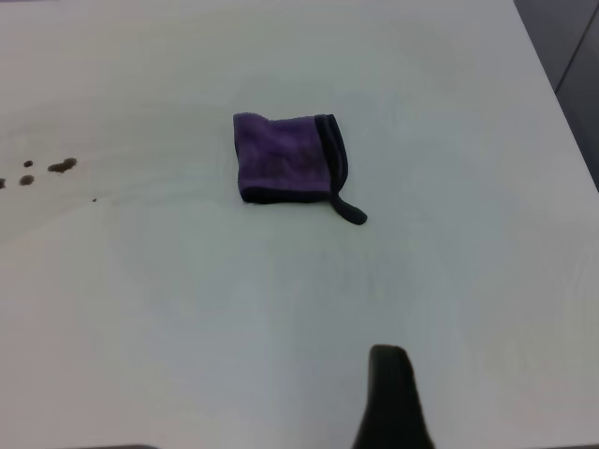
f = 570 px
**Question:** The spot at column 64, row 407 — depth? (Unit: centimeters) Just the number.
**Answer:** 46.7

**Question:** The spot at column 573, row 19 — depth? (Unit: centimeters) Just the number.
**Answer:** 94.0

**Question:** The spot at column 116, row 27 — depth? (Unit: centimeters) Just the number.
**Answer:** 73.4

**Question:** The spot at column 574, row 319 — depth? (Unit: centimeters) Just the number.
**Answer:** 51.1

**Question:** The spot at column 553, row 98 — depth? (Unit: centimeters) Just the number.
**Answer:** 66.5

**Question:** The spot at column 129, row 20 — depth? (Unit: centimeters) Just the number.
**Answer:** 74.2

